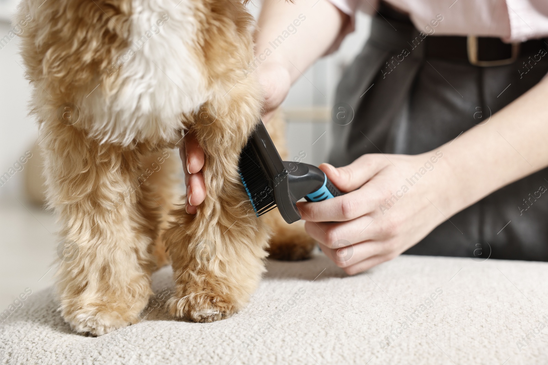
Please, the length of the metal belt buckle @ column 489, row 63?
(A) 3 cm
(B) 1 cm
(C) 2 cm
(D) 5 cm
(D) 5 cm
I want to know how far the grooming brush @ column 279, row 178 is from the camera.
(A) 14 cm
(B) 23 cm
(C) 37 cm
(C) 37 cm
